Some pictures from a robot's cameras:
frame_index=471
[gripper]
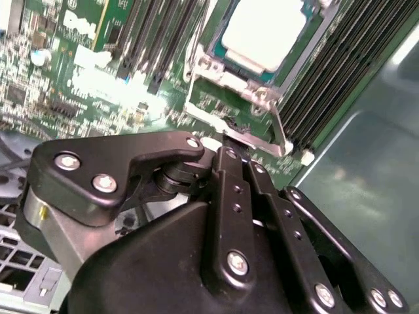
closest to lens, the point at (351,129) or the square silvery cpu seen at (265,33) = The square silvery cpu seen at (265,33)
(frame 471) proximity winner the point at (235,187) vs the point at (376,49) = The point at (235,187)
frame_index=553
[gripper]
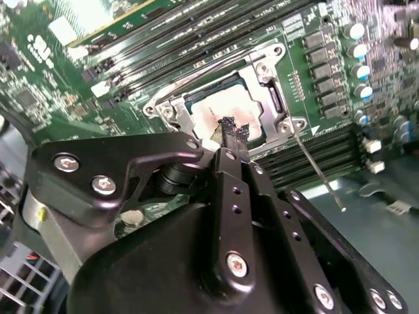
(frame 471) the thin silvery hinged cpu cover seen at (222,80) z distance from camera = 17.7 cm
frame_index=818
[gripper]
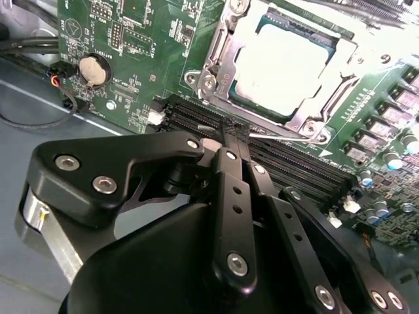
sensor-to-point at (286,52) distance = 13.8 cm
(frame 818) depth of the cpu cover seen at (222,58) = 15.0 cm
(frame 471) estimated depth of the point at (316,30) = 16.8 cm
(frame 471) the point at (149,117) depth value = 19.3 cm
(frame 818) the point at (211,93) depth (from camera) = 16.6 cm
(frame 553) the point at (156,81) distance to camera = 17.2 cm
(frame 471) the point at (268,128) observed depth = 20.2 cm
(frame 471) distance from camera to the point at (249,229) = 7.6 cm
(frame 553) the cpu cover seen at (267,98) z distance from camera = 17.3 cm
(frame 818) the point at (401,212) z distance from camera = 18.9 cm
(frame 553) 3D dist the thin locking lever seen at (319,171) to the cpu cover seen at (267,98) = 7.7 cm
